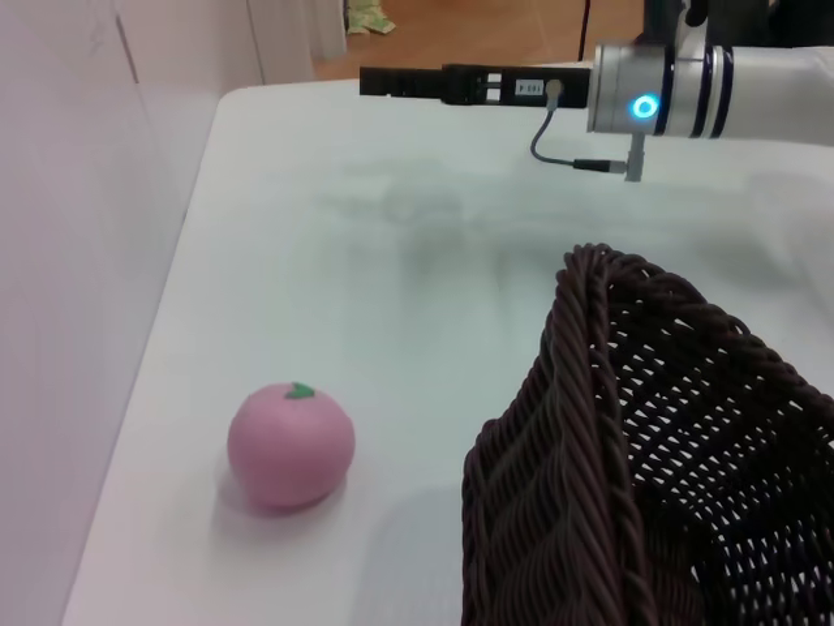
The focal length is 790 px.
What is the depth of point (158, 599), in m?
0.39
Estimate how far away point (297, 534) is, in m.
0.41
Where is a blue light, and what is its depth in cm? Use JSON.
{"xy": [644, 108], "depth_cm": 46.5}
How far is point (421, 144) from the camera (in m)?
0.66
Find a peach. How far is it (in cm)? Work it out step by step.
Pixel: (291, 446)
Edges: (227, 449), (355, 449)
Apparent size = 355 - 227 = 128 px
Real size ≈ 6.4 cm
Distance = focal length * real size / apparent size = 790 * 6.4 / 128 = 39.5 cm
